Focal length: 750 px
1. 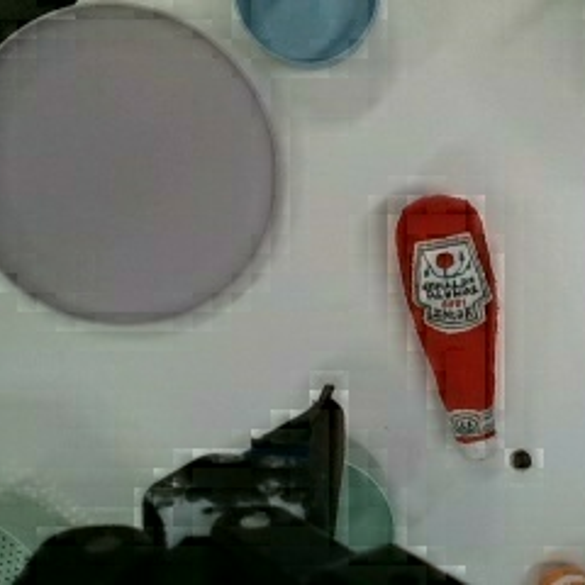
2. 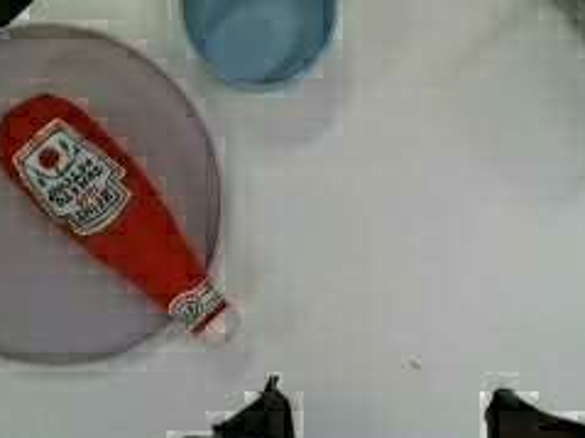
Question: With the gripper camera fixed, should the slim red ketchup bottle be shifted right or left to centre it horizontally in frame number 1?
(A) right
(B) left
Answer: (B) left

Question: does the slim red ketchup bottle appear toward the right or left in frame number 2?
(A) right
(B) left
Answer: (B) left

